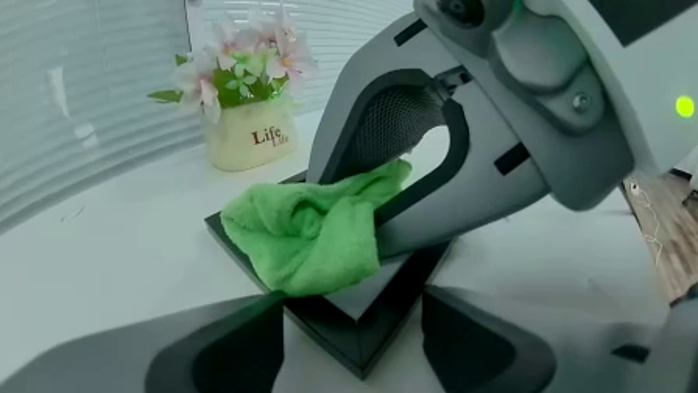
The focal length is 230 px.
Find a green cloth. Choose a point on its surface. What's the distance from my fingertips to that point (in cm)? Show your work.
Where the fingertips would meet: at (363, 281), depth ~ 11.0 cm
Green cloth: at (309, 237), depth ~ 11.4 cm
Forward = object depth - fingertip depth = 11.4 - 11.0 = 0.4 cm
Right of the fingertips ~ -2.7 cm
Down from the fingertips ~ -2.1 cm
Distance = sqrt(forward**2 + right**2 + down**2) = sqrt(0.4**2 + (-2.7)**2 + (-2.1)**2) = 3.4 cm
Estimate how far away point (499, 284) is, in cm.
11.0
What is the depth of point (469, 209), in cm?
9.7
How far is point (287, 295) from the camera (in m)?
0.10
